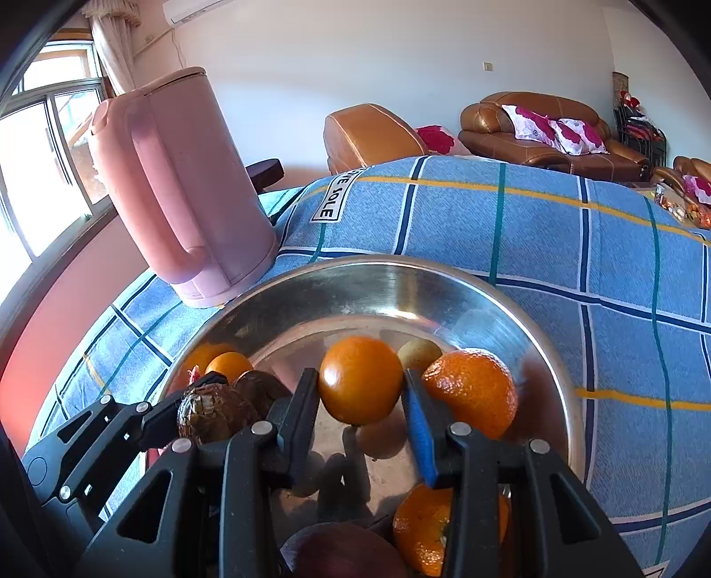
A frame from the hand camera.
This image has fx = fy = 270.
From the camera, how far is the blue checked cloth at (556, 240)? 170 millimeters
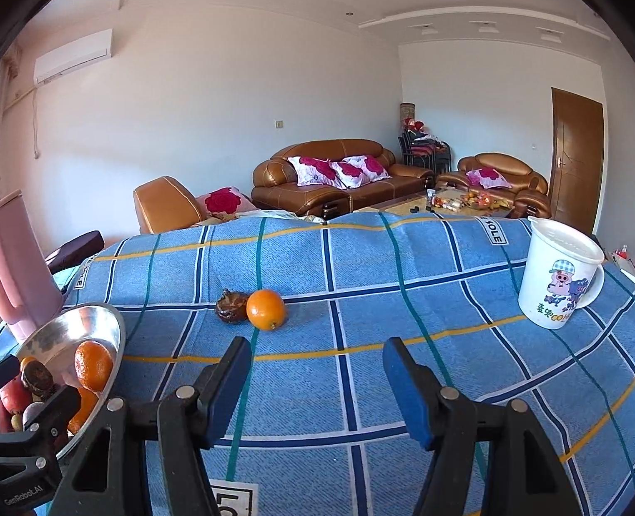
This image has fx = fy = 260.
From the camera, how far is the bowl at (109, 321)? 207 millimeters
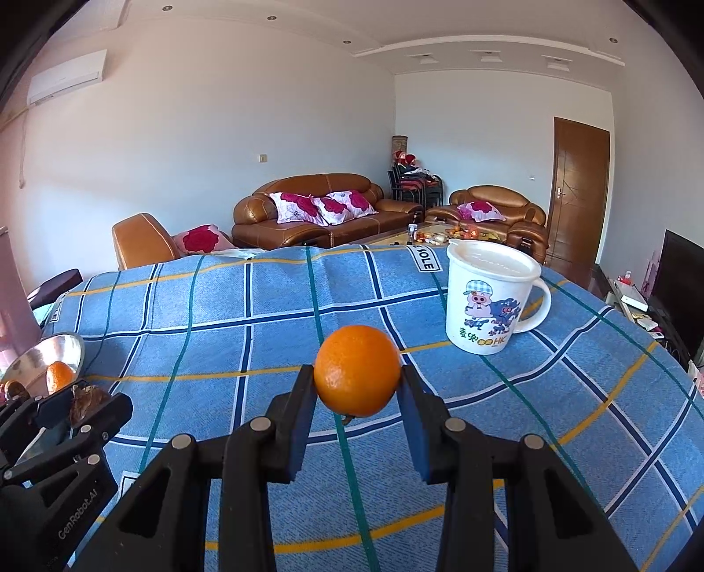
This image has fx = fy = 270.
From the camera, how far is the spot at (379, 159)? 3828 millimeters
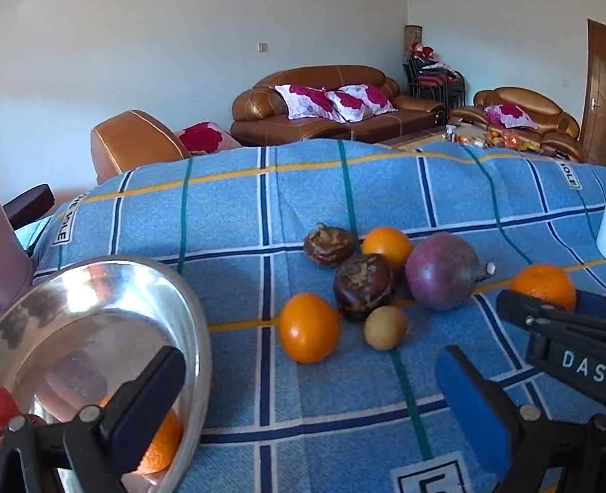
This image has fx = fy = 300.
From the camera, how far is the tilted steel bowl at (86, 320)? 200 millimeters
